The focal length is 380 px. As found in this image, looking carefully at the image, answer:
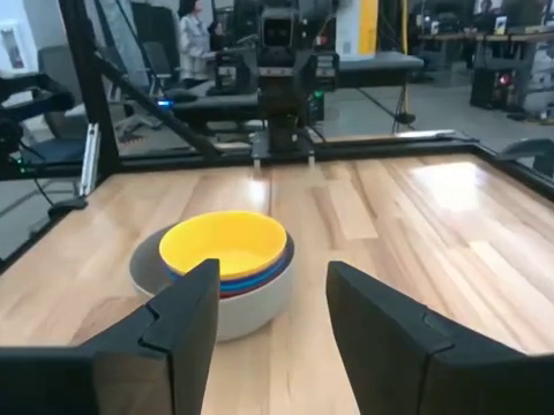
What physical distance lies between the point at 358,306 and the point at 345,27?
1110 millimetres

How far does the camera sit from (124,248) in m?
0.48

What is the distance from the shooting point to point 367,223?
51.6 centimetres

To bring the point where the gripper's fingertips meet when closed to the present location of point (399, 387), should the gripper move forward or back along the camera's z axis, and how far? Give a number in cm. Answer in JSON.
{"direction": "back", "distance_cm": 4.0}

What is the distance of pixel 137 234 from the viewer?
0.52m

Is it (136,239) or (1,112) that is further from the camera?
(1,112)

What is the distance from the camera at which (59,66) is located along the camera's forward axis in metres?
2.17

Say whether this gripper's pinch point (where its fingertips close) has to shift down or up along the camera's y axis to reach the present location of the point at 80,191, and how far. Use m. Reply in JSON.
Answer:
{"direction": "up", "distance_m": 0.048}

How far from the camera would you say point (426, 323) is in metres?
0.07

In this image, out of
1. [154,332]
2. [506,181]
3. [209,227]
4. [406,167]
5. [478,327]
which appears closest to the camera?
[154,332]

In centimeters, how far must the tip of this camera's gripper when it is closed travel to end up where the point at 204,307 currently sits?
3.4

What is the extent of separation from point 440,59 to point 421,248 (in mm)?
4760

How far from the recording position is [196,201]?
613 millimetres

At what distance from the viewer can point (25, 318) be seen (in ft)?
1.18

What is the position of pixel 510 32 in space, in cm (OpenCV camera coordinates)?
(225.6, -169.7, 381.2)

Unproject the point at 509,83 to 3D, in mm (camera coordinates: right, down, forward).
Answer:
(2325, -1247, 3945)

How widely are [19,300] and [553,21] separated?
481.3 centimetres

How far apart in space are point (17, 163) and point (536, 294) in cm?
92.6

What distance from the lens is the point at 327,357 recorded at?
0.31 meters

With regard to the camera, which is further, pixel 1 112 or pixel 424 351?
pixel 1 112

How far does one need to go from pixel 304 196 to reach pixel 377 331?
53.2cm

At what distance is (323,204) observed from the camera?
0.58 m

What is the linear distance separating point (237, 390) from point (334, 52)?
0.47 meters

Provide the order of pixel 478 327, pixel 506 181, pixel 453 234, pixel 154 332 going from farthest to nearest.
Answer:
1. pixel 506 181
2. pixel 453 234
3. pixel 478 327
4. pixel 154 332

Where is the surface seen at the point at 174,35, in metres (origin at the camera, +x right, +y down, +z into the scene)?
(-1.030, -1.733, 3.674)

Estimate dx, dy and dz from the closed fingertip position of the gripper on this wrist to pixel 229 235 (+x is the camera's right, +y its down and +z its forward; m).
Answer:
(-0.052, 0.010, 0.279)

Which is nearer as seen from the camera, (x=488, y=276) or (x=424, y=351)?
(x=424, y=351)
